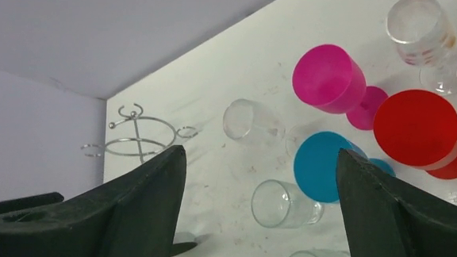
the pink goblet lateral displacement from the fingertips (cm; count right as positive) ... 9
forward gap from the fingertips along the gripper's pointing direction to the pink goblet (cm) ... 23
